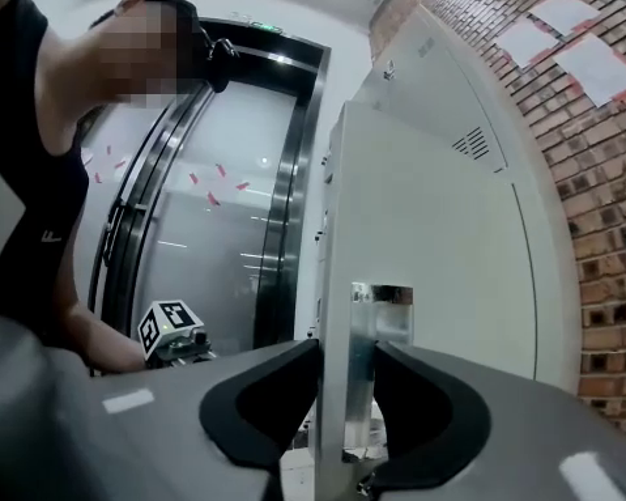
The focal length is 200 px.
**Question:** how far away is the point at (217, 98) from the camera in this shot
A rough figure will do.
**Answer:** The distance from the camera to the point at (217, 98) is 1.4m.

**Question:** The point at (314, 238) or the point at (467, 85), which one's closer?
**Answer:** The nearer to the camera, of the point at (467, 85) and the point at (314, 238), is the point at (467, 85).

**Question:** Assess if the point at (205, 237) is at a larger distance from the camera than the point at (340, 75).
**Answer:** No.

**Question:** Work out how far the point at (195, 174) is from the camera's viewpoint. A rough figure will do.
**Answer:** The distance between the lens and the point at (195, 174) is 1.3m.

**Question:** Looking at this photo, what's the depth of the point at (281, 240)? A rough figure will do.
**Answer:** Judging by eye, the point at (281, 240) is 1.2m from the camera.

